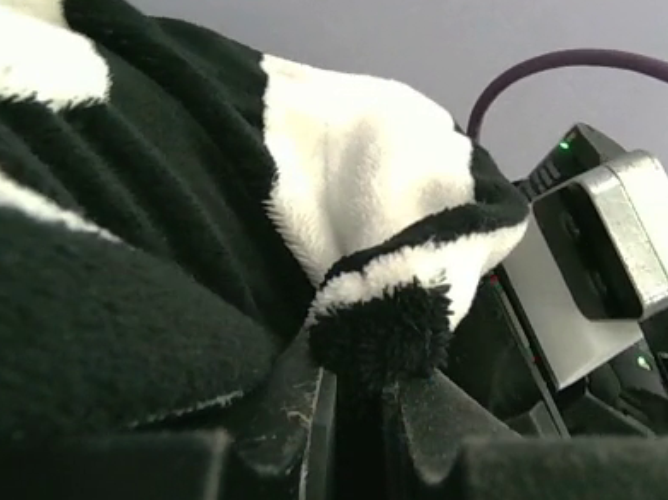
What depth does the camera see the spot at (410, 395) at, in centimeters? No need to be exact.
9cm
How far does the spot at (632, 267) lie from the point of view of this shot, in centimeters? No need to be exact.
18cm
From this vantage point, how far off is the spot at (200, 5), in centimeters? No need to be exact.
48cm
Depth of the spot at (580, 296) from the viewer, in centimeters? No need to be exact.
20cm
